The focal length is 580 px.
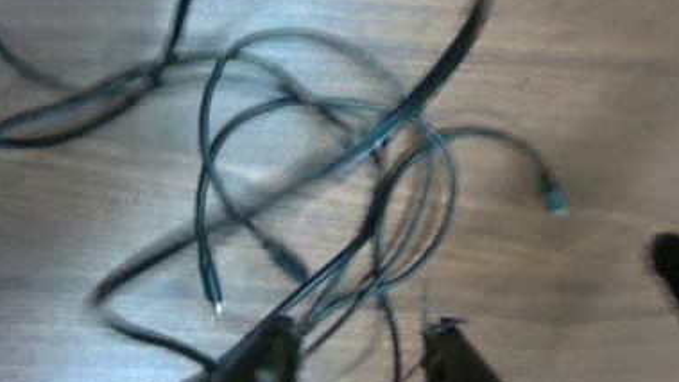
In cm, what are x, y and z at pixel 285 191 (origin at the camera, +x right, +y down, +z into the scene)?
(-3.1, -0.1, 34.3)

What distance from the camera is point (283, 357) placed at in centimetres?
8.0

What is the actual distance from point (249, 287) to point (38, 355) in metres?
0.114

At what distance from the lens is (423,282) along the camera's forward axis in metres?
0.388

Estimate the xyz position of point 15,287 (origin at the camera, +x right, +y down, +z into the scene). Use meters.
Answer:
(-0.166, 0.049, 0.310)

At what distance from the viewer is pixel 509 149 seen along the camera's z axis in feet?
1.265

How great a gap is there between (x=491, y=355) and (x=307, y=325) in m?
0.144

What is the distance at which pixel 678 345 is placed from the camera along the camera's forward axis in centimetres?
48.4

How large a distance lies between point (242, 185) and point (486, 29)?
0.180 metres

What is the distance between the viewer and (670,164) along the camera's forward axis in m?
0.436

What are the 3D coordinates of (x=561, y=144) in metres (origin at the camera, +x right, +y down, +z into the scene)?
(0.155, -0.033, 0.398)

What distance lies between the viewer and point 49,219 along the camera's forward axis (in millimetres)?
307

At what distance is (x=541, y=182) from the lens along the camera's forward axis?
0.400 meters

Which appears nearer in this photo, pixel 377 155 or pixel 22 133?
pixel 22 133

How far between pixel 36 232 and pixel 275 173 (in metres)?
0.125

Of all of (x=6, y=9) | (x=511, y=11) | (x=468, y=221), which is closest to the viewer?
(x=6, y=9)

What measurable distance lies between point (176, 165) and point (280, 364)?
25.7 centimetres

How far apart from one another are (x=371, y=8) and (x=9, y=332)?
0.856 feet

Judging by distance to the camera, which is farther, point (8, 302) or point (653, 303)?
point (653, 303)

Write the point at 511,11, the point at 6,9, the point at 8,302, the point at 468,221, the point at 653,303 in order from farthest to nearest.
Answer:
the point at 653,303 > the point at 468,221 > the point at 511,11 > the point at 8,302 > the point at 6,9

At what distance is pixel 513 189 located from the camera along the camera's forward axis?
0.394 metres

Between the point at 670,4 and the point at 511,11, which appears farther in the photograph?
the point at 670,4

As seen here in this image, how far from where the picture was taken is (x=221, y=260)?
341mm
